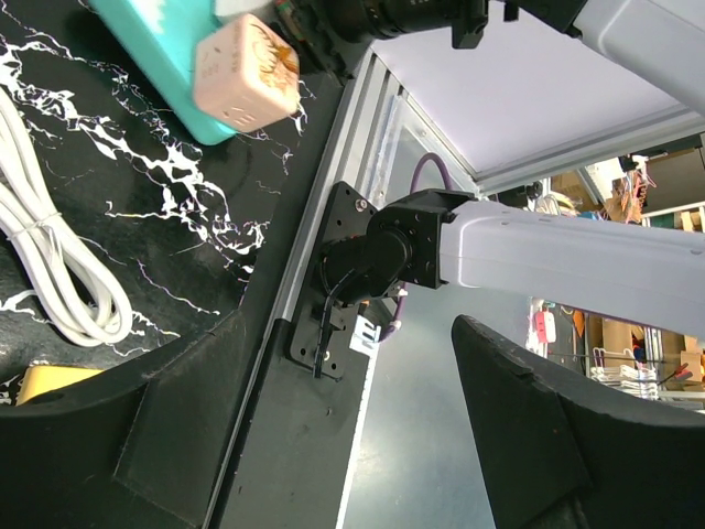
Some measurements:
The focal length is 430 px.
Less than 0.8 meters between the lens and point (170, 238)? Format: JSON
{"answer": true}
i need the depth for point (680, 187)
I need it in metres. A rough figure will do. Format: JSON
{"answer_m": 3.61}
Which one is closer to the lens, point (154, 417) or point (180, 20), in this image? Format: JSON
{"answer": "point (154, 417)"}
Estimate the distance from the camera to point (475, 477). I need it in metres. A rough figure will do. Format: JSON
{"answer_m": 0.57}
How far is it from point (433, 196) over to point (475, 477) in metres? A rough figure will do. Format: JSON
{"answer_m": 0.41}
